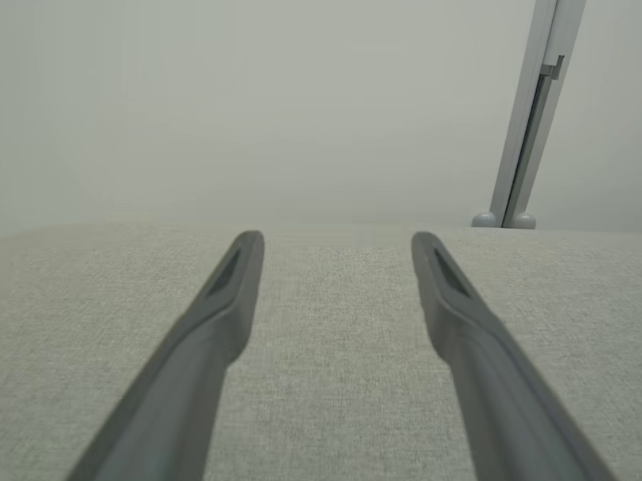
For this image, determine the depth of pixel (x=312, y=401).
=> About 20.9 cm.
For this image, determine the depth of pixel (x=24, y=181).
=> About 73.0 cm.
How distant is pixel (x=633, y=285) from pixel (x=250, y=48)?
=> About 55.1 cm.
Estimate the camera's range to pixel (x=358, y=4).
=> About 52.1 cm.
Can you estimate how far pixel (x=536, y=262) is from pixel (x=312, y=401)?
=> About 22.5 cm.
